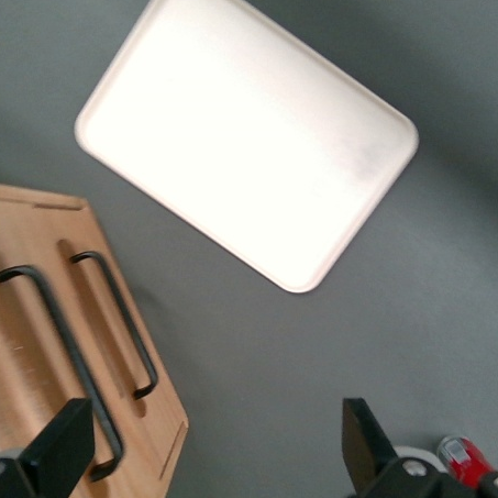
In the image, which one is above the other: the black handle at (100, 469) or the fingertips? the fingertips
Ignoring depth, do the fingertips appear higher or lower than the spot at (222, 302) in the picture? lower
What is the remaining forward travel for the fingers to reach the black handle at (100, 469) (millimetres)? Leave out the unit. 139
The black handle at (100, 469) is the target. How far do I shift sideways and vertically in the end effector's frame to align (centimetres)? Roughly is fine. left: 9 and down: 12
